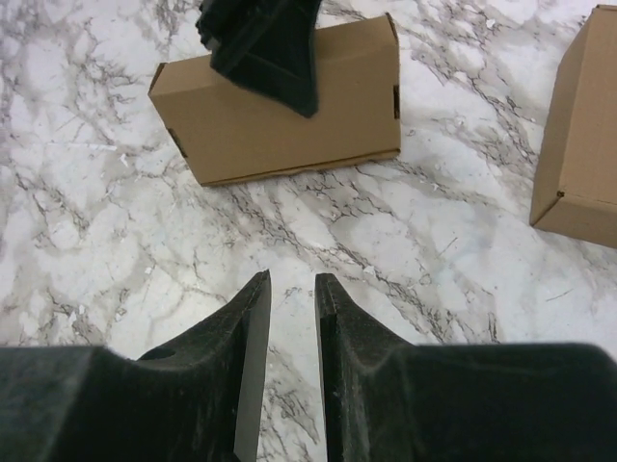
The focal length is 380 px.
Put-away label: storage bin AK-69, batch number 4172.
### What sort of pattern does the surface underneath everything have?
It has a marble-like pattern of grey veins on white.

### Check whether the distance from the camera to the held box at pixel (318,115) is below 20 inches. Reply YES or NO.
YES

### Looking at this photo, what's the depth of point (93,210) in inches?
about 14.6 inches

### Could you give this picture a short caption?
Grippers and cardboard boxes on marble

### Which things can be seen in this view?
Two brown boxes, black grippers, marbled surface

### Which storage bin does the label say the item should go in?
The label says it should go in storage bin AK-69.

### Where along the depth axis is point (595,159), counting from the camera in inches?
about 9.9 inches

